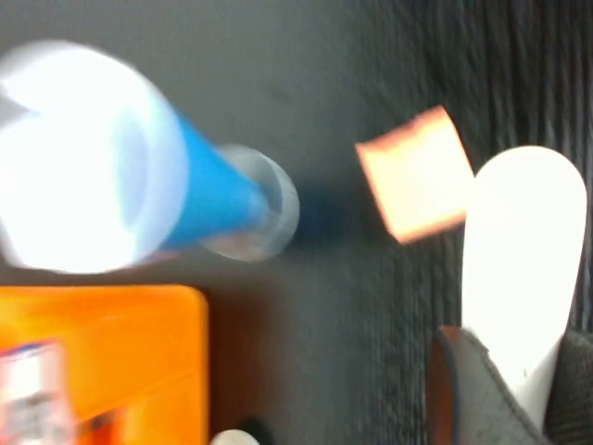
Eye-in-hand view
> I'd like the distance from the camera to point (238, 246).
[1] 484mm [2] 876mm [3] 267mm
3
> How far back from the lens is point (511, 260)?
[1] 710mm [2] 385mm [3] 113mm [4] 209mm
3
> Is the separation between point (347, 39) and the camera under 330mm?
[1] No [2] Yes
2
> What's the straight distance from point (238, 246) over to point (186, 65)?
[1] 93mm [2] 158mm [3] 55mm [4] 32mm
1
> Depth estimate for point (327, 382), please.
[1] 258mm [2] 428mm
1
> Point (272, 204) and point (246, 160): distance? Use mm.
24mm
